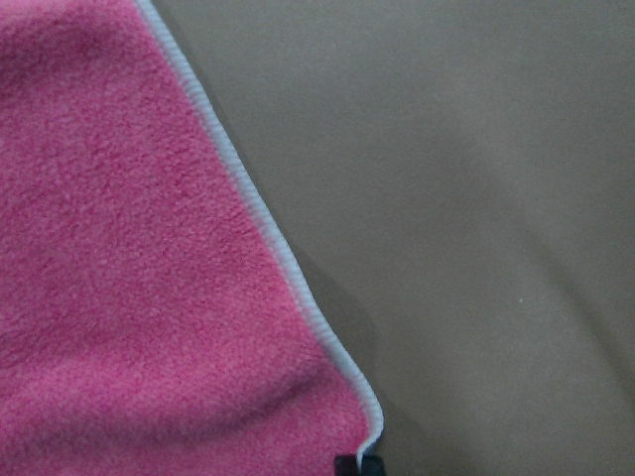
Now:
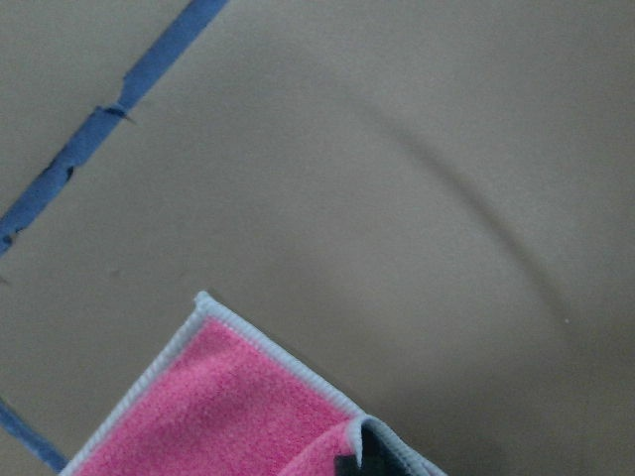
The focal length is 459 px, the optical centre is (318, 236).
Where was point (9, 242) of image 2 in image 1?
out of view
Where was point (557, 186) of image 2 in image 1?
[547, 149]
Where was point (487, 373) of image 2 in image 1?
[417, 335]
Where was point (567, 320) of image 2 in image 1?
[520, 301]
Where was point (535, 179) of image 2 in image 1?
[525, 134]
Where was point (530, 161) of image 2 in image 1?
[525, 112]
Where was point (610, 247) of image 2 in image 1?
[589, 233]
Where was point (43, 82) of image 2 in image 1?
out of view
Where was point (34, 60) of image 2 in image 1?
out of view
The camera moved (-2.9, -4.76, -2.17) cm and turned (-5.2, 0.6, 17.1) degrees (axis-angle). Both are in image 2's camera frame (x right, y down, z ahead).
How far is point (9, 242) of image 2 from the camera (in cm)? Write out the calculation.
Same point in image 1: out of view, so can't triangulate
Depth ≈ 18.4 cm
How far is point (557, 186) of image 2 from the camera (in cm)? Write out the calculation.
Same point in image 1: (547, 149)
Lens distortion: small
With the camera's turn undone = (547, 149) rotated by (5.2, -0.6, -17.1) degrees = (505, 41)
Disparity in y = 41 - 186 = -145 px
Pixels from centre = 41 - 236 = -195 px
Depth = (focal length · move down - pixels from centre · move ahead) / disparity = (459 · (-4.76) - (-195) · (-2.17)) / (-145) = (-2184.84 - 423.15) / (-145) = -2607.99 / (-145) = 18.0 cm
